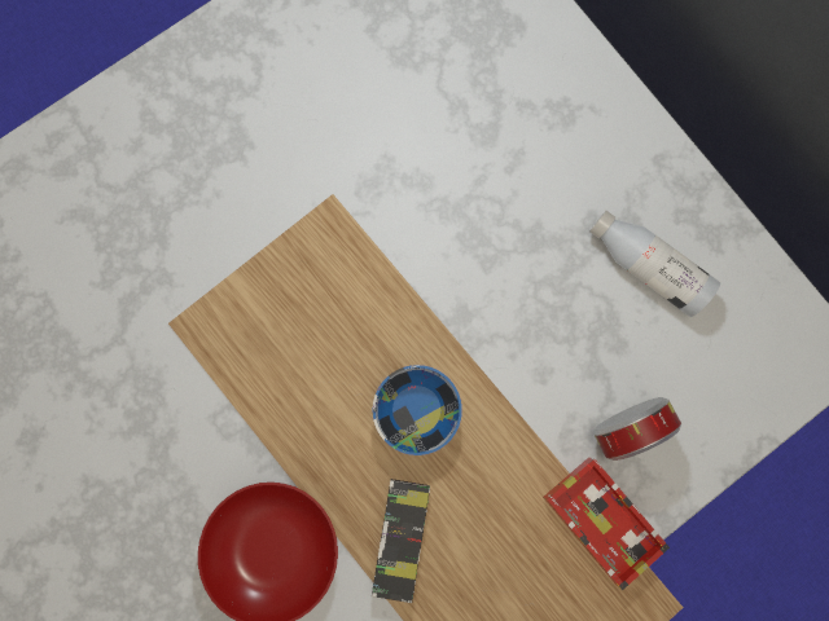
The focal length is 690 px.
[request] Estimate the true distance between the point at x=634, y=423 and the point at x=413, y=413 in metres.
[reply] 0.231
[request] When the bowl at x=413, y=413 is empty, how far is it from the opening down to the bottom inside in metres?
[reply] 0.038
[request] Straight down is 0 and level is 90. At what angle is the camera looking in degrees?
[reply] 9
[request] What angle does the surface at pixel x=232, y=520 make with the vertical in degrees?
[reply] 53
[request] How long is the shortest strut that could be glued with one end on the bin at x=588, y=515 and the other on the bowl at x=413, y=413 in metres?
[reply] 0.121
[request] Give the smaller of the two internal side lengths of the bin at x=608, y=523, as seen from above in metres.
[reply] 0.056
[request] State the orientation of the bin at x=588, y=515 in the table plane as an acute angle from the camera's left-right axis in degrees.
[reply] 51
